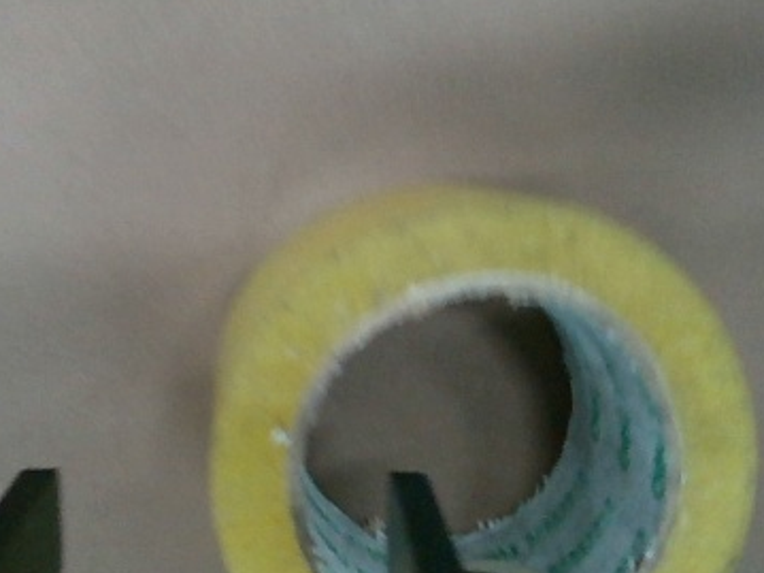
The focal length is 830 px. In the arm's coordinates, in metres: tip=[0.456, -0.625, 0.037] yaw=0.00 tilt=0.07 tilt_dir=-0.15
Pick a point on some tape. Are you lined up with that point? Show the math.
Tape: at (477, 243)
Going straight down, the gripper lands at: (221, 540)
Gap right in the image: about 0.048 m
Gap up in the image: about 0.059 m
Image right, in the arm's axes = (cos(yaw), sin(yaw)) = (cos(0.00), sin(0.00)) = (1.000, 0.000)
Image up, in the arm's axes = (-sin(yaw), cos(yaw)) = (0.000, 1.000)
Move = gap right * image right + gap up * image up = 0.048 * (1.000, 0.000) + 0.059 * (0.000, 1.000) = (0.048, 0.059) m
Goal = tip + move = (0.456, -0.625) + (0.048, 0.059) = (0.504, -0.566) m
Length of the move = sqrt(0.048^2 + 0.059^2) = 0.076 m
Lined up (within 0.02 m)? 0.076 >= 0.02, so no
